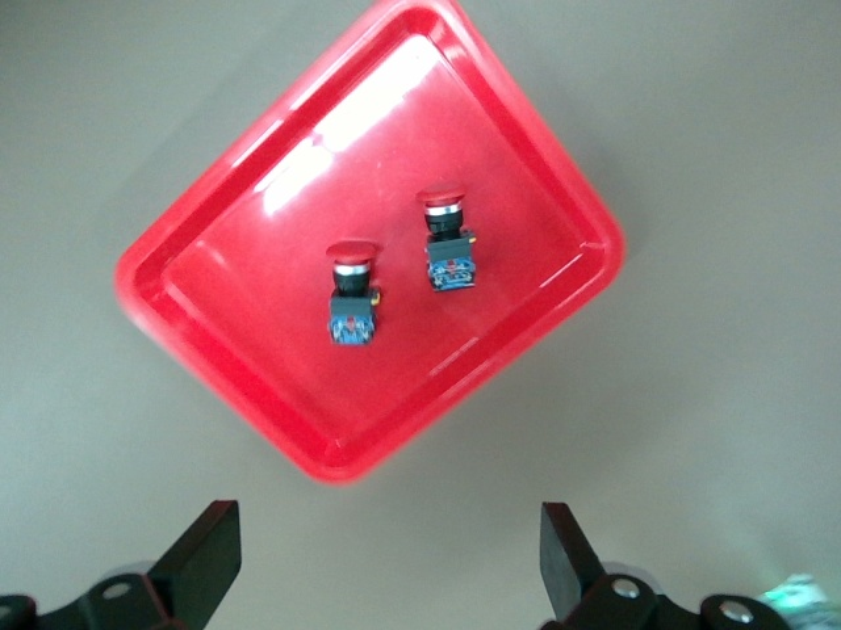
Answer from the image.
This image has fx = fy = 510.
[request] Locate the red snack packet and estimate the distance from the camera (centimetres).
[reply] Red snack packet not found
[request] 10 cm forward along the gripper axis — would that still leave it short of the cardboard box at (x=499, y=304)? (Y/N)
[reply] Not visible
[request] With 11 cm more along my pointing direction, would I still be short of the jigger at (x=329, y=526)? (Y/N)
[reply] Jigger not found
